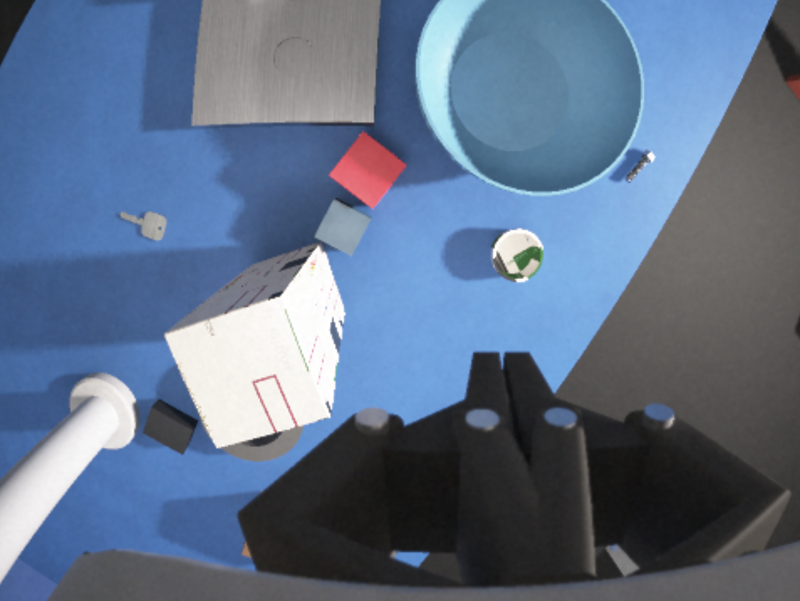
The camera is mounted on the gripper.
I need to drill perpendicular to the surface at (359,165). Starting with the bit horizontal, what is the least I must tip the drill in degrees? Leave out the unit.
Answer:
90
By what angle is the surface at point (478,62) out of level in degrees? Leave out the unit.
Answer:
0
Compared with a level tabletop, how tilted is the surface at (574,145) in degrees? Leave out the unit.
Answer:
49
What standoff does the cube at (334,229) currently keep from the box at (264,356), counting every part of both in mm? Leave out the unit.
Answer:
6
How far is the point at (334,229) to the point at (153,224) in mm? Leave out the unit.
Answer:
193
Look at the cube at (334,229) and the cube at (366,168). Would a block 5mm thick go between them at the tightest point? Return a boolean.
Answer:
true
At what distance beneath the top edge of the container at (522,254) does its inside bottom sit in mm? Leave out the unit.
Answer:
19
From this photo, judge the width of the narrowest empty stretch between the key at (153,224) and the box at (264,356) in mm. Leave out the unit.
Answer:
100
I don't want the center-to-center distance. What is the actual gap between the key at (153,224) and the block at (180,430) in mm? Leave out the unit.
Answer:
175
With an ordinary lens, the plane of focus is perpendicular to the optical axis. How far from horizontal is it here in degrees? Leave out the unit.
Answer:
14
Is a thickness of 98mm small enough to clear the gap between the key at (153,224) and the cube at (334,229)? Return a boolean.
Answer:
true
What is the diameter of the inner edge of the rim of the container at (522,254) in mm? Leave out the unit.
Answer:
46
